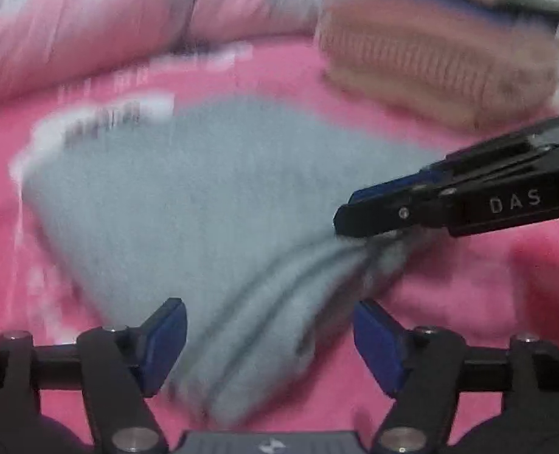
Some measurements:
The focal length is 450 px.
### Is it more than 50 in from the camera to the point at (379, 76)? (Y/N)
N

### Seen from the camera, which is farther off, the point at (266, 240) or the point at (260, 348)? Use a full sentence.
Comparing the point at (266, 240) with the point at (260, 348), the object at greater depth is the point at (266, 240).

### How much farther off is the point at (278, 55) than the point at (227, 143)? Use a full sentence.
The camera's distance to the point at (278, 55) is greater than its distance to the point at (227, 143) by 20.0 in.

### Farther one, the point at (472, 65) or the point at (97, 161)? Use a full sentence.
Given the point at (472, 65) and the point at (97, 161), the farther one from the lens is the point at (472, 65).

